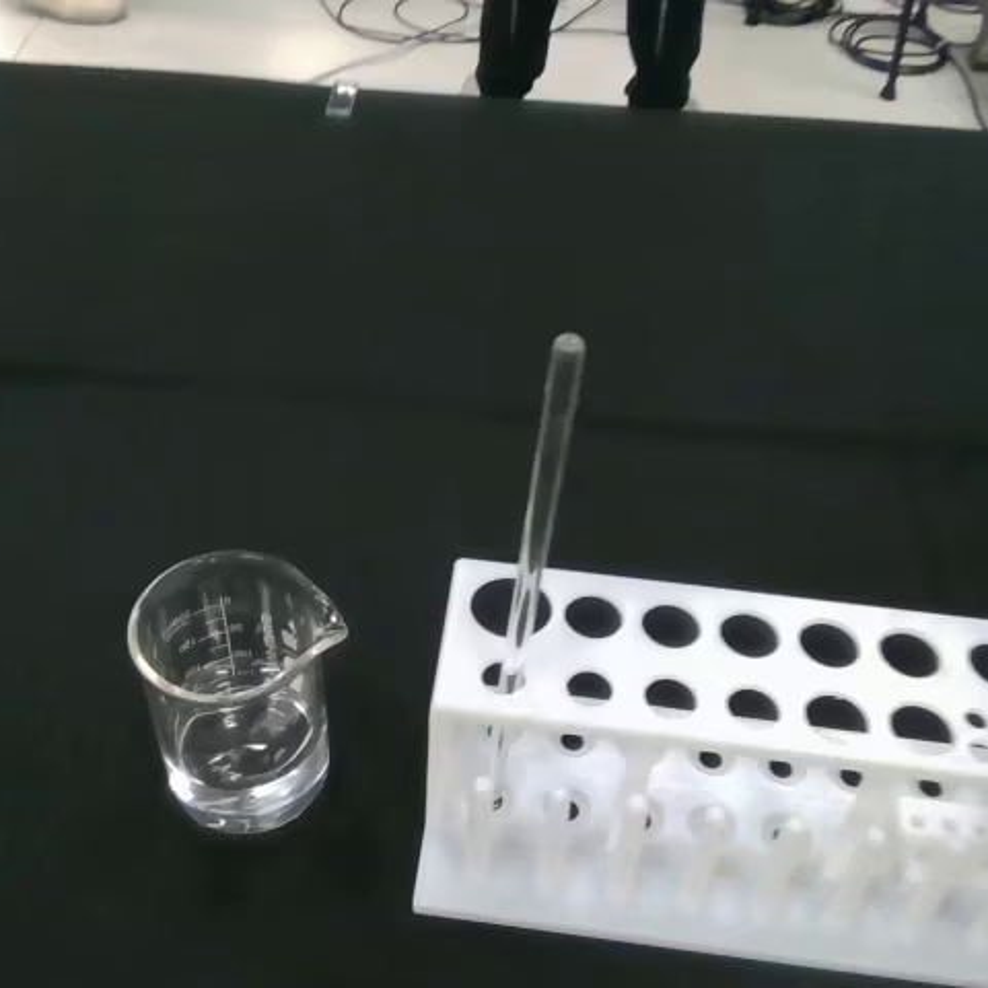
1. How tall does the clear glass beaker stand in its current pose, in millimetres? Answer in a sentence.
It stands 98 mm high.
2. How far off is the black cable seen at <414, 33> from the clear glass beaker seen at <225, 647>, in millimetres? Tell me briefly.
Just about 2358 mm.
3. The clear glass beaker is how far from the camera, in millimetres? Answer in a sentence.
I'd say 498 mm.
